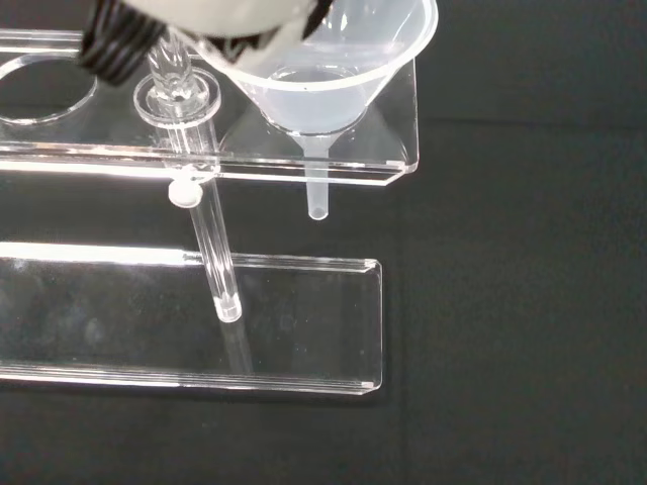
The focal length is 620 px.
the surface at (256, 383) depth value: 373 millimetres
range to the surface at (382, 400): 369 millimetres
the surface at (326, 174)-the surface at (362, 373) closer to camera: the surface at (326, 174)
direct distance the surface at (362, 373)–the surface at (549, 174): 227 millimetres
